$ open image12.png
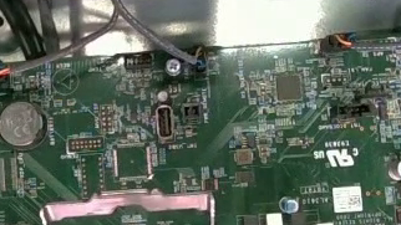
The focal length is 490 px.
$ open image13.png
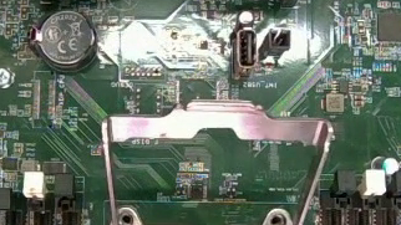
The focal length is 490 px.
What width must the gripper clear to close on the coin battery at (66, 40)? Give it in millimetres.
around 23 mm

